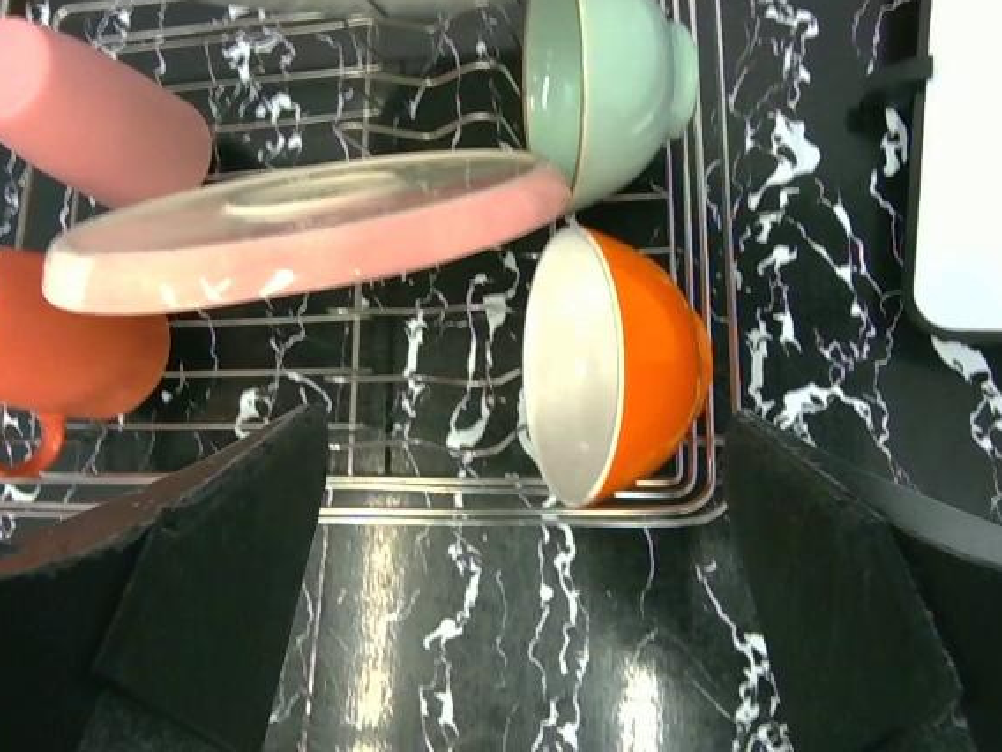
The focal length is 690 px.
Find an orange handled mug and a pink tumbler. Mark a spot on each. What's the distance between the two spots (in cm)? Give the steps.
Orange handled mug: at (34, 355), depth ≈ 31.9 cm
Pink tumbler: at (85, 117), depth ≈ 33.2 cm
Offset in the image plane ≈ 11.6 cm
Depth offset = 33.2 - 31.9 = 1.3 cm
Straight-line distance = √(offset in the image plane² + depth offset²) = √(11.6² + 1.3²) = 11.7 cm
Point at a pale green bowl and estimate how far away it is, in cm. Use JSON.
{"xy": [611, 71], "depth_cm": 27.3}
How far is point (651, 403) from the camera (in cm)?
25.0
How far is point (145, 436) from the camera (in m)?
0.418
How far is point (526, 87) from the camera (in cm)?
36.7
